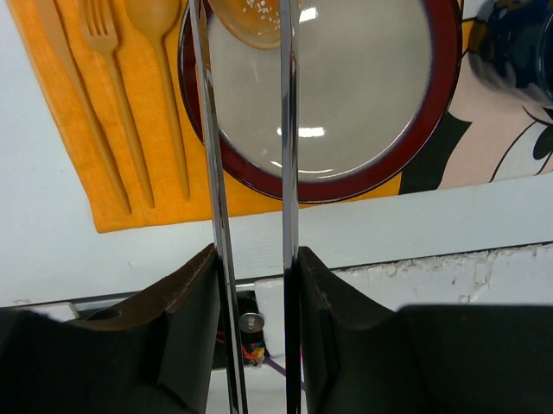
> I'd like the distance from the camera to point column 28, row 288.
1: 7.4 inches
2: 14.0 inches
2
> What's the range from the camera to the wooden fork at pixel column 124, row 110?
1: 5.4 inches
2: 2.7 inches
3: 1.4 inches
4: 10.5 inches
4
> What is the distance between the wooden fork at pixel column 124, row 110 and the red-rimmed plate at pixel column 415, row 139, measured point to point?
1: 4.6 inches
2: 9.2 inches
2
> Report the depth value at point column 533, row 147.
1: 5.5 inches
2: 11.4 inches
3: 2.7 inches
2
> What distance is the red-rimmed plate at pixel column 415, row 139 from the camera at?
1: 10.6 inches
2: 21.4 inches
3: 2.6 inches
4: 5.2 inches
1
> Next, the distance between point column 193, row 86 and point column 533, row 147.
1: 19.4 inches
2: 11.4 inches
2
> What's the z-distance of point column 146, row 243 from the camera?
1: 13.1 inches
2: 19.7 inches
1
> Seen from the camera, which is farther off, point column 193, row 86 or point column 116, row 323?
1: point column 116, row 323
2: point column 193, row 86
2
